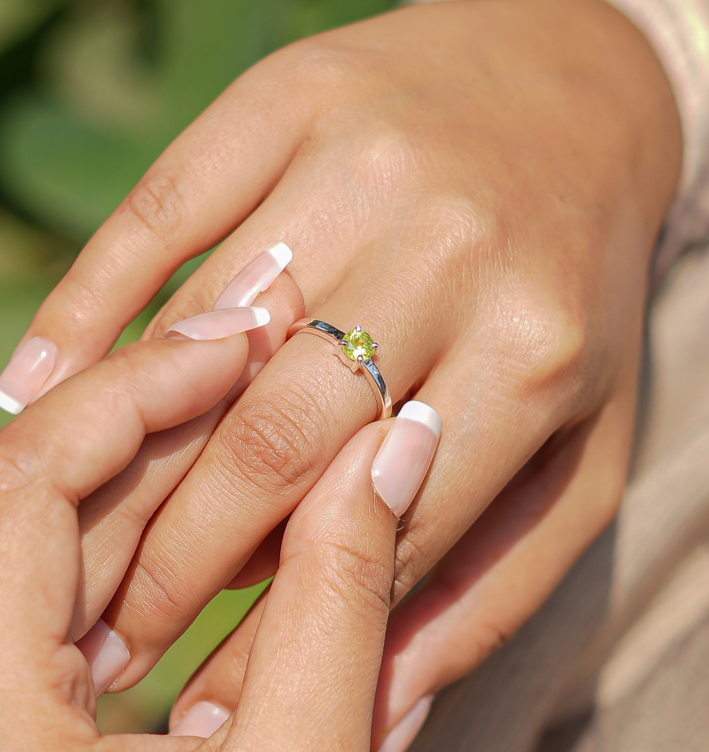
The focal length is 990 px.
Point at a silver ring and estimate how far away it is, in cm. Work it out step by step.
Position in the image: (353, 355)
Edges: (316, 319), (390, 414)
Apparent size = √((390 − 316)² + (414 − 319)²) = 120 px
Real size ≈ 1.8 cm
Distance = focal length × real size ÷ apparent size = 990 × 1.8 ÷ 120 = 14.8 cm
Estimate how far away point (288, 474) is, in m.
0.144
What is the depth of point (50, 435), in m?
0.135
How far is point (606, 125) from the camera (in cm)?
17.7
